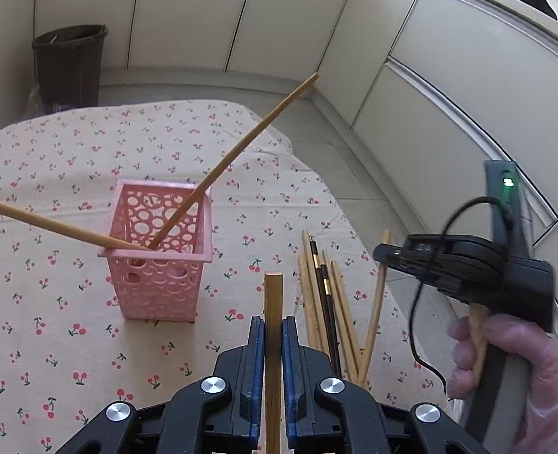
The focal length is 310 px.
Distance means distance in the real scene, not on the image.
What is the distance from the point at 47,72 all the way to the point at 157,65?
464 millimetres

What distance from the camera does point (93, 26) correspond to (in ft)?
2.385

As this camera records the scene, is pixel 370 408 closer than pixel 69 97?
Yes

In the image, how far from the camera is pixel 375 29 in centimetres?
88.2

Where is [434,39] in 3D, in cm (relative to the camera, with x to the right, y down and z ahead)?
(44.4, -54.7, 67.4)

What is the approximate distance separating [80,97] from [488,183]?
1025 millimetres

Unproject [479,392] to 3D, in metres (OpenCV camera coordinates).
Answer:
(0.126, 0.099, 0.139)

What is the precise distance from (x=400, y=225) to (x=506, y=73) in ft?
1.877

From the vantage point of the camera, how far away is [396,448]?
5.9 cm

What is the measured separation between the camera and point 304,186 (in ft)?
1.468

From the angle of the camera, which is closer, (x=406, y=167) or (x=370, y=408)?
(x=370, y=408)

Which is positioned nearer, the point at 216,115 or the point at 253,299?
the point at 253,299

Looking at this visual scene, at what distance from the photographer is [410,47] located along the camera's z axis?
764mm

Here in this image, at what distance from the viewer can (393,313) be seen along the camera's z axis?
1.102 feet

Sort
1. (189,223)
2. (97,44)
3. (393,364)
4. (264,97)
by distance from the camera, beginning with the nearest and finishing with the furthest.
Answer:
(189,223) < (393,364) < (97,44) < (264,97)

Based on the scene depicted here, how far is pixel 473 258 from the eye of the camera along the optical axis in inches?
6.15

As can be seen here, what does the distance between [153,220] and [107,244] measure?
0.282ft

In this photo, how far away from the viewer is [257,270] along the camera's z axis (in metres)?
0.322

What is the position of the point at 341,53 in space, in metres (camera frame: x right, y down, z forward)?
(0.251, -0.703, 1.073)

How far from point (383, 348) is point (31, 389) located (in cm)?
34.9

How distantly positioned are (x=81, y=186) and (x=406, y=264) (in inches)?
14.42

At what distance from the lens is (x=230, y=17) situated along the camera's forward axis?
3.103 feet

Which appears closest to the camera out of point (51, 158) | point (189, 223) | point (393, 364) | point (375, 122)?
point (189, 223)
